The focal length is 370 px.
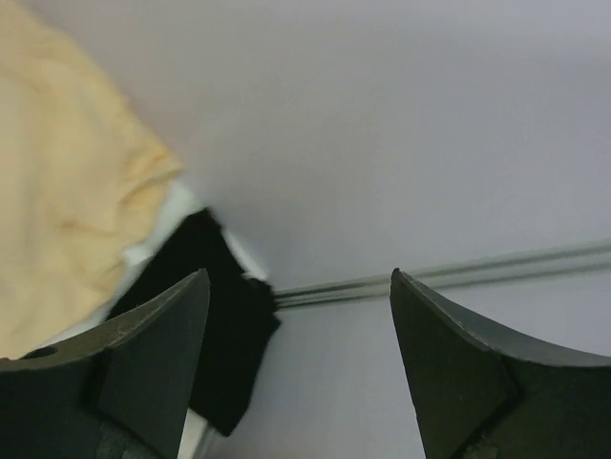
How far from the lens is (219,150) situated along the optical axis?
0.50 m

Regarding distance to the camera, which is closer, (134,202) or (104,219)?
(104,219)

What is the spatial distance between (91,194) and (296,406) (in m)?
0.40

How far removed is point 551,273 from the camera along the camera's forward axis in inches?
18.53

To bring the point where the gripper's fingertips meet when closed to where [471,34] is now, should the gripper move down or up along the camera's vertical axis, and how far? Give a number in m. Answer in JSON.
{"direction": "up", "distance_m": 0.196}

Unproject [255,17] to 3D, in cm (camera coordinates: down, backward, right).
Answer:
(-20.8, -36.2, -4.8)

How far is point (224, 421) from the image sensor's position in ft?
1.69

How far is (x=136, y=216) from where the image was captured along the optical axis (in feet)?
1.66

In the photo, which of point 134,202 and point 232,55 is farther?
point 134,202

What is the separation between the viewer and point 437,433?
0.326ft

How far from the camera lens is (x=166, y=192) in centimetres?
55.6

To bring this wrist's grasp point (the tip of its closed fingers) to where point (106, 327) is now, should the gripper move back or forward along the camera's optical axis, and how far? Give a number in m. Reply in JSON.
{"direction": "back", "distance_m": 0.057}

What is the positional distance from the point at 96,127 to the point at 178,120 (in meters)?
0.11

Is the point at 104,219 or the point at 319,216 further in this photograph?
the point at 319,216

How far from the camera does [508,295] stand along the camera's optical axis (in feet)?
1.58

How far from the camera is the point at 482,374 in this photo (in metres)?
0.07

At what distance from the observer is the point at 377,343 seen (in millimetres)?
539

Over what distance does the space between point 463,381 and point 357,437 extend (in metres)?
0.44

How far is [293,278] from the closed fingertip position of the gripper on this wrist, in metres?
0.54

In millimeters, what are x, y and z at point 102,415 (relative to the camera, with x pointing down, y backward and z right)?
(35, -71, -39)

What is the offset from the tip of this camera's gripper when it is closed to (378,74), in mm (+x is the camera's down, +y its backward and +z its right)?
(-178, -226, 77)

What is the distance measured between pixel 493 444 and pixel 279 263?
592mm

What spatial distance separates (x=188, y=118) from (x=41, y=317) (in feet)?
0.92

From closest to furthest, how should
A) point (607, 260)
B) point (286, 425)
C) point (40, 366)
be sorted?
point (40, 366) < point (607, 260) < point (286, 425)

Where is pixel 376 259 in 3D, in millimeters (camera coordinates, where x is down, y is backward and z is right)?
(46, -587, 114)

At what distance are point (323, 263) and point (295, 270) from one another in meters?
0.06

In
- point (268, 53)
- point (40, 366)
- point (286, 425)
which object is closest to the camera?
point (40, 366)
